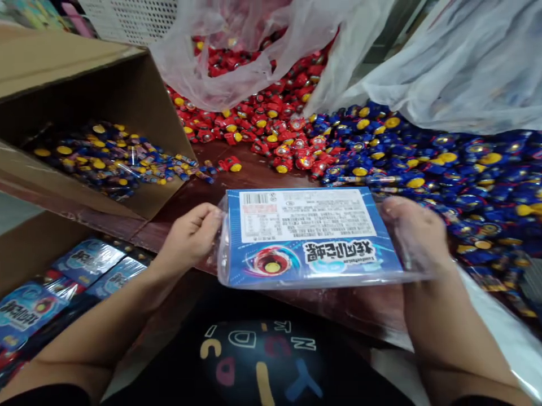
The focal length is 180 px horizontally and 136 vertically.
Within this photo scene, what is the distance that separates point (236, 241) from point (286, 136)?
573 millimetres

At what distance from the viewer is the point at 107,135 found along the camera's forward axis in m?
0.48

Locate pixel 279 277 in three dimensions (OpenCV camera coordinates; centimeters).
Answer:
(0.9, 10.7, 19.3)

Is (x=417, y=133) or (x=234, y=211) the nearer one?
(x=234, y=211)

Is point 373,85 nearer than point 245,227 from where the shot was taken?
No

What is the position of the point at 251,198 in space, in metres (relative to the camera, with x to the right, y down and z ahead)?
(-0.026, -0.007, 0.229)

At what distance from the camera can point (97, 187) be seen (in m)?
0.42

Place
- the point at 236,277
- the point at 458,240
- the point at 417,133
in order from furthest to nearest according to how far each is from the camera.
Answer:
the point at 417,133 > the point at 458,240 > the point at 236,277

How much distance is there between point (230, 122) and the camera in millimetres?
612

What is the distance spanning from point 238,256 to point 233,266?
0.046 ft

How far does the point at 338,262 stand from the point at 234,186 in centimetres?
42.1

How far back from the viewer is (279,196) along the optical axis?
0.24m

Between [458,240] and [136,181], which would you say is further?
[458,240]

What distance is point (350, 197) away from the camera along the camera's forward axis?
0.829 ft

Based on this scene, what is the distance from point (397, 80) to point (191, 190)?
2.403 feet

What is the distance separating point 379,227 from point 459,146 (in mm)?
690

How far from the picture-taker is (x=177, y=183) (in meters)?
0.53

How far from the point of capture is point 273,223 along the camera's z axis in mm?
219

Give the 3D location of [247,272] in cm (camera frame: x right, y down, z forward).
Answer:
(-2.6, 10.0, 19.1)

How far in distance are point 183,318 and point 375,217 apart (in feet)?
1.66

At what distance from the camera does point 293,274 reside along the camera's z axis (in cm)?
19.6

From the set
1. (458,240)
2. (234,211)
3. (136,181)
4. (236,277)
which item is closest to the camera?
(236,277)

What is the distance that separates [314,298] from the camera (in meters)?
0.40
